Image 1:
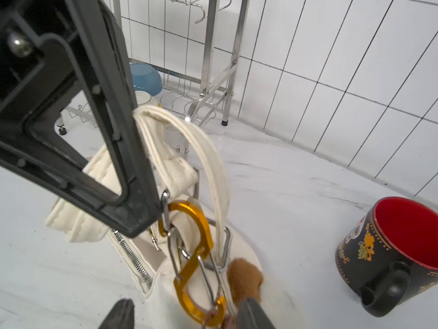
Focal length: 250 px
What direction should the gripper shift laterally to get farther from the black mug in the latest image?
left

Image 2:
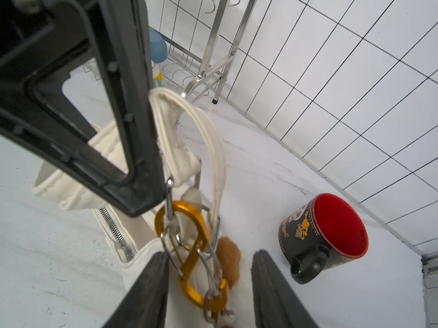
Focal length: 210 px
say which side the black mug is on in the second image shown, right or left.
right

